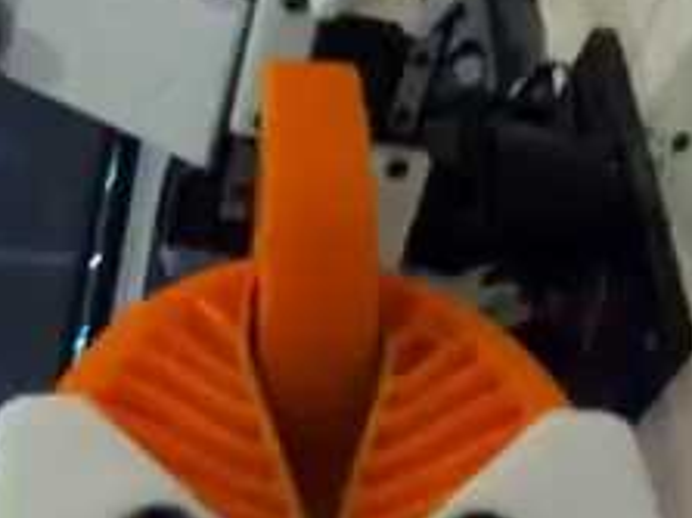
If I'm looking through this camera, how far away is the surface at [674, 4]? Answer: 0.513 metres
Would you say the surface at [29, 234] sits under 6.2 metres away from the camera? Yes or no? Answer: Yes
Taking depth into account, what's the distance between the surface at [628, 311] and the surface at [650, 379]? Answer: 0.034 metres
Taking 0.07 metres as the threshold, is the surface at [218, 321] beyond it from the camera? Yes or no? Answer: Yes
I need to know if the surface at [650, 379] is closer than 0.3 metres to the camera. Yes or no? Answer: No
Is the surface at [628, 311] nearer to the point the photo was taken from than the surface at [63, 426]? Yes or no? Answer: No
